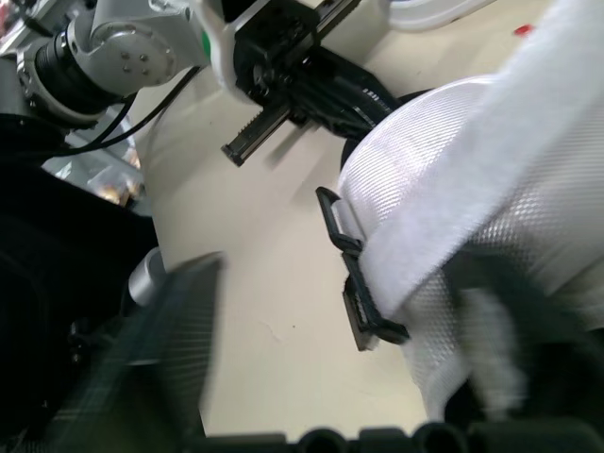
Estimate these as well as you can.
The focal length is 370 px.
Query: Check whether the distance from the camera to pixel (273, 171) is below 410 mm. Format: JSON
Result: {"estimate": true}
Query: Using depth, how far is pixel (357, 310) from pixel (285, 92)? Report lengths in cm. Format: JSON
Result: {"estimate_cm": 13.0}
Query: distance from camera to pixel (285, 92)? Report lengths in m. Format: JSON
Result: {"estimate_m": 0.192}
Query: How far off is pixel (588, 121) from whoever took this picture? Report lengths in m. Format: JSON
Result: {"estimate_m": 0.094}
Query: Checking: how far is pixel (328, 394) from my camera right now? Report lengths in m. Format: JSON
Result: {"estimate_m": 0.158}
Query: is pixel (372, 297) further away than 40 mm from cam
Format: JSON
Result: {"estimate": true}
